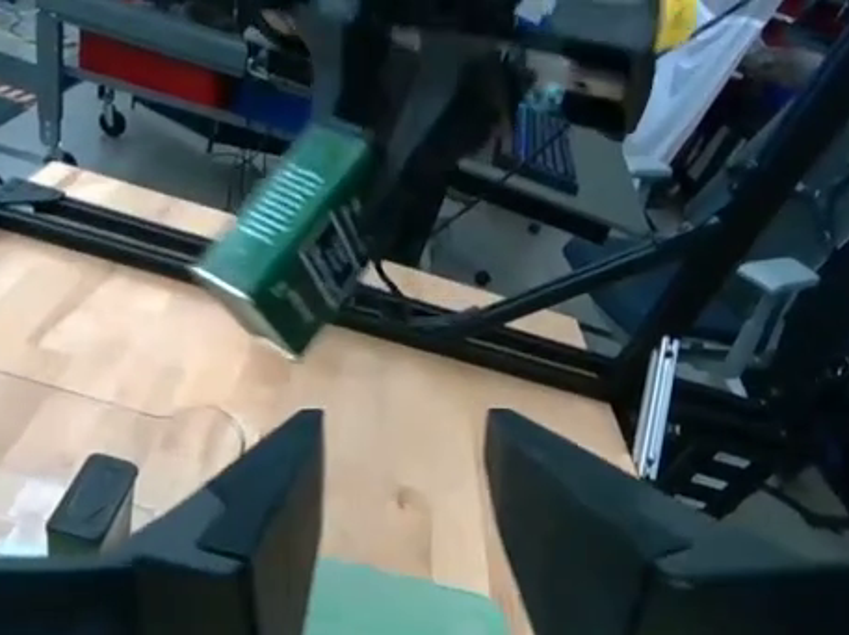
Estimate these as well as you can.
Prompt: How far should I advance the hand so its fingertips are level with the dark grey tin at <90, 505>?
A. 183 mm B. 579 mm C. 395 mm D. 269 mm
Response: A

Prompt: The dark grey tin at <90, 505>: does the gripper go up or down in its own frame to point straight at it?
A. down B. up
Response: A

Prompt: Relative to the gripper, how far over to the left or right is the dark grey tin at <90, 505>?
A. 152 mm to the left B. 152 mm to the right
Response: A

